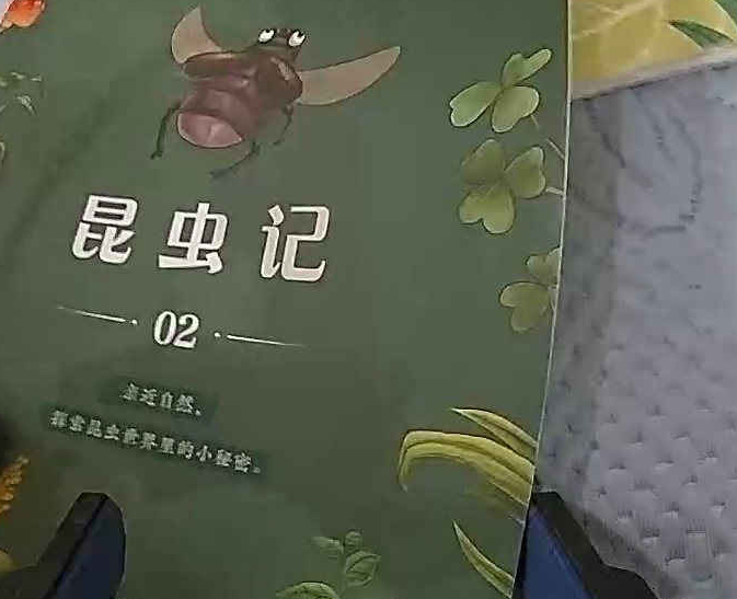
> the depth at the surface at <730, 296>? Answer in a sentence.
The range from the camera to the surface at <730, 296> is 11.6 centimetres.
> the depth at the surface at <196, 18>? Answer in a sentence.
The range from the camera to the surface at <196, 18> is 15.7 centimetres.
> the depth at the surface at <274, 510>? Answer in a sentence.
The range from the camera to the surface at <274, 510> is 11.8 centimetres.
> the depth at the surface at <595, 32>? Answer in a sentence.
The range from the camera to the surface at <595, 32> is 13.7 centimetres.
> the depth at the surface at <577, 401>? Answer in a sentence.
The range from the camera to the surface at <577, 401> is 12.5 centimetres.
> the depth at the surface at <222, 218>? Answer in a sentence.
The range from the camera to the surface at <222, 218> is 13.7 centimetres.
